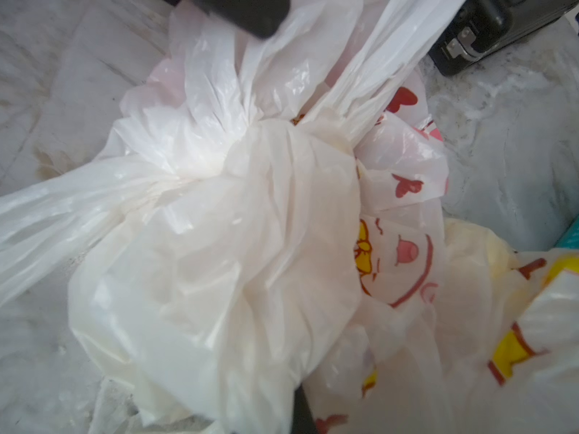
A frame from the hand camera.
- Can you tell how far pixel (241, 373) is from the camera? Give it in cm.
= 7.3
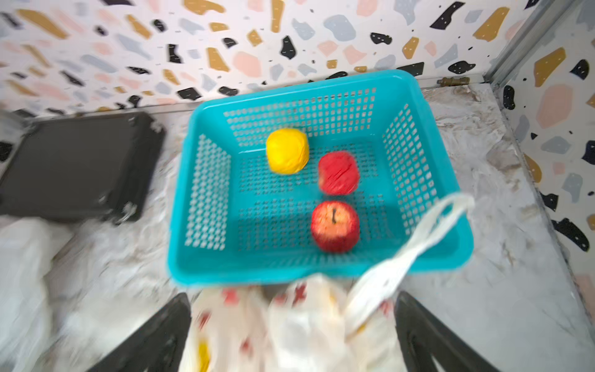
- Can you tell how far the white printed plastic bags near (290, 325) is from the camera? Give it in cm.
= 18.2
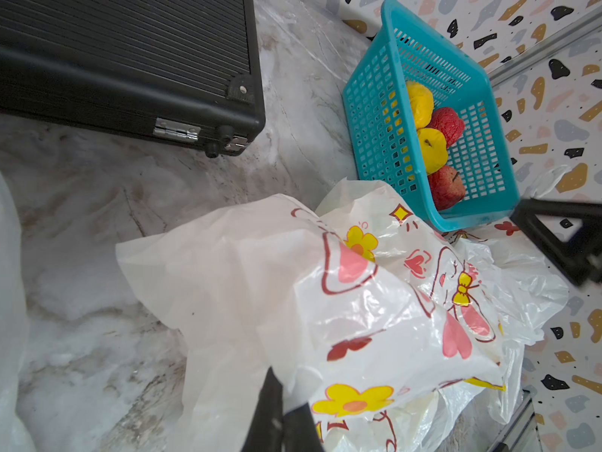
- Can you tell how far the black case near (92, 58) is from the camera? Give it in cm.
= 14.3
